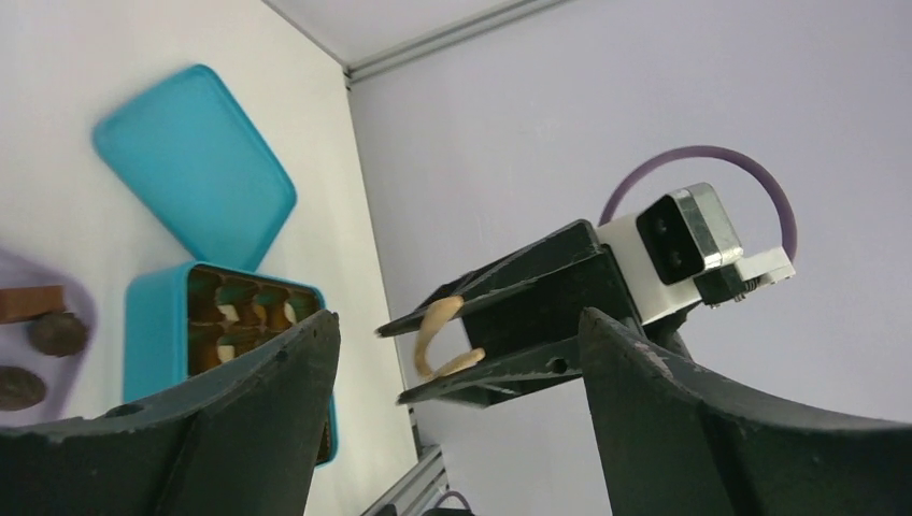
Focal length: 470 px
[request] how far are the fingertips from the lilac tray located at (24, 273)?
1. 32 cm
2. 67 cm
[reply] 1. 32 cm
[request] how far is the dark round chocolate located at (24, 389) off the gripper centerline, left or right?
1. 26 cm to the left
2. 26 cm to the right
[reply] 1. 26 cm to the left
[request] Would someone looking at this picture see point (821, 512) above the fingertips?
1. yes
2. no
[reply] 2. no
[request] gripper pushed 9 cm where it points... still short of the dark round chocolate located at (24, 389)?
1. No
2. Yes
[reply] 1. No
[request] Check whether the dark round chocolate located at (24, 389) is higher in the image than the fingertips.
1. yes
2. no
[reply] 2. no
